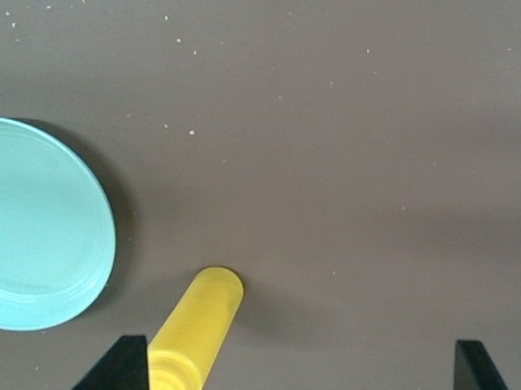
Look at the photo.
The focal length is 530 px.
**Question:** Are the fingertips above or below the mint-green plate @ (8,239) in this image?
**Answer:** In the image, the fingertips are below the mint-green plate @ (8,239).

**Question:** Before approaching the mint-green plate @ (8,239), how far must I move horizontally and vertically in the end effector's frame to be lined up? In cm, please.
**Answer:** Go 29.0 centimetres left and 4.9 centimetres down.

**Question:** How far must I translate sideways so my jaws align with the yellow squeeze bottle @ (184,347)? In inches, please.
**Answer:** Something like 3.8 inches left.

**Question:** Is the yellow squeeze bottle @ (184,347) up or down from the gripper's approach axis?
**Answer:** The gripper should go down.

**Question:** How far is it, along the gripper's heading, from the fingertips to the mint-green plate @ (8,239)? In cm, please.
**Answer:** 31.2 centimetres along the approach axis.

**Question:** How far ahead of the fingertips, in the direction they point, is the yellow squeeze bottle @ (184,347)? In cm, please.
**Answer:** That'd be 19.4 centimetres.

